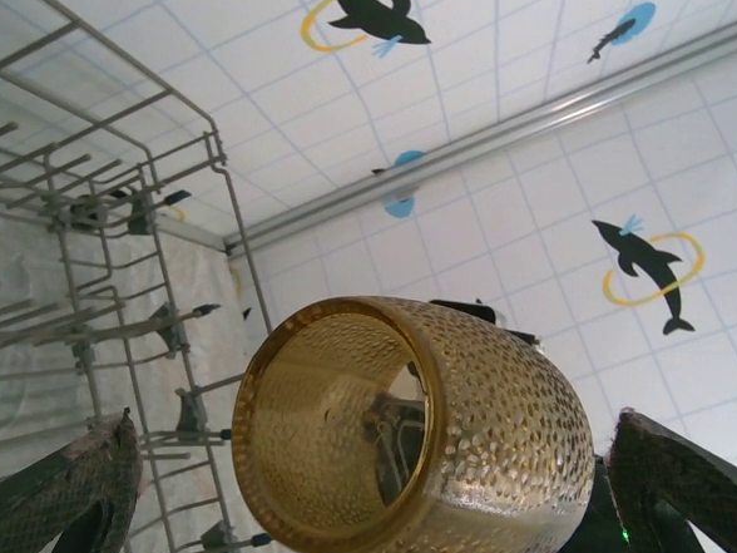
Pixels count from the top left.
1. Is distance camera to the surface at (62, 250) smaller than 200 mm?
no
2. What's farther from the viewpoint: the surface at (455, 245) or the surface at (192, 337)?
the surface at (455, 245)
3. Estimate the distance from the camera to the surface at (713, 327). Answer in millimetres.
roughly 634 mm
4. What distance separates the surface at (708, 208) from the camera (millimetres)?
roughly 651 mm
5. Tell me: the surface at (647, 430) or the surface at (643, 352), which is nearer the camera?
the surface at (647, 430)
